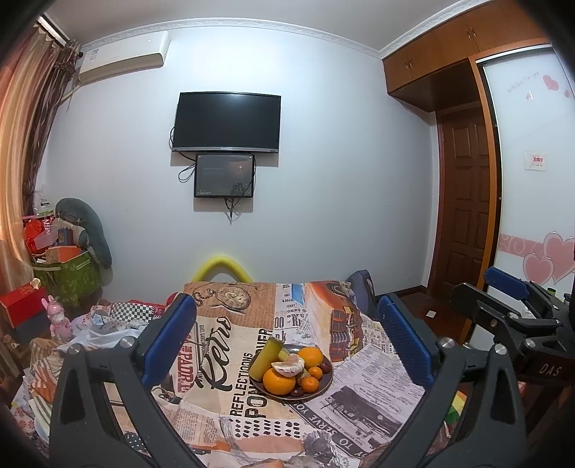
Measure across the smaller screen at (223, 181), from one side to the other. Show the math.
Actual span ≈ 29.2 cm
Opposite edges: (223, 199), (225, 154)
Apparent span = √((225 - 223)² + (199 - 154)²) = 45 px
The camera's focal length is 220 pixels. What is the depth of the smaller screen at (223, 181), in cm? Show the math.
Distance = focal length × actual span / apparent span = 220 × 29.2 / 45 = 142.8 cm
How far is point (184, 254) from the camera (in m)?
1.431
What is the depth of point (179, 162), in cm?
133.1
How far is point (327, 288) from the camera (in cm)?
86.7
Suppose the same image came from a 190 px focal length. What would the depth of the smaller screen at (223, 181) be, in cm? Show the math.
Distance = focal length × actual span / apparent span = 190 × 29.2 / 45 = 123.3 cm
